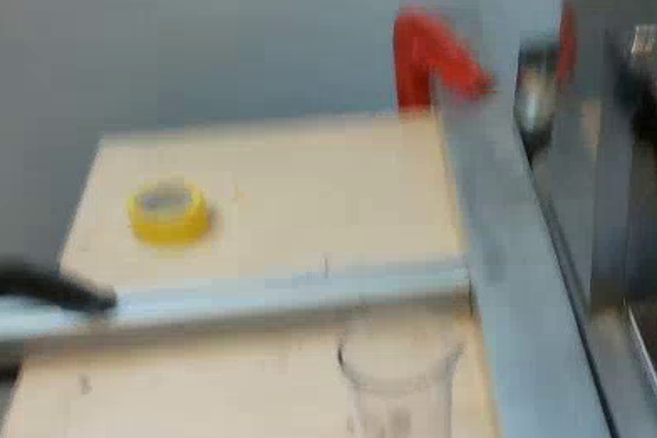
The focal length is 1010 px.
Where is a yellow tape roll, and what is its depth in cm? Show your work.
Location: (170, 213)
Endpoints: (128, 213), (208, 213)
Span in the image = 208 - 128 = 80 px
Real span ~ 5.6 cm
Distance from the camera = focal length * real span / span in the image = 1010 * 5.6 / 80 = 70.7 cm
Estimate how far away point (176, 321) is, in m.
0.634
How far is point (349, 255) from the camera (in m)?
0.702
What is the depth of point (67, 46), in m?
0.907
